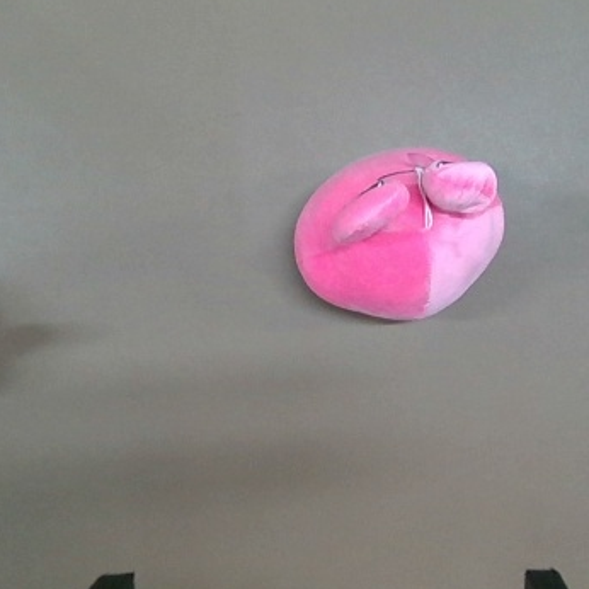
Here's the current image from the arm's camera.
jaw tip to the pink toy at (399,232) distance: 0.416 metres
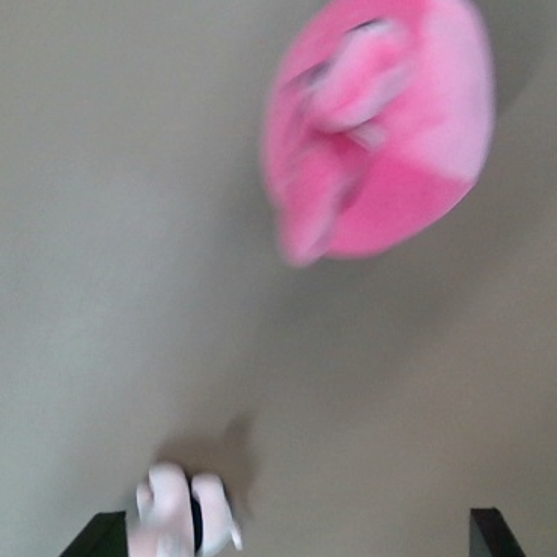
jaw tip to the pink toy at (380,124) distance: 0.247 metres
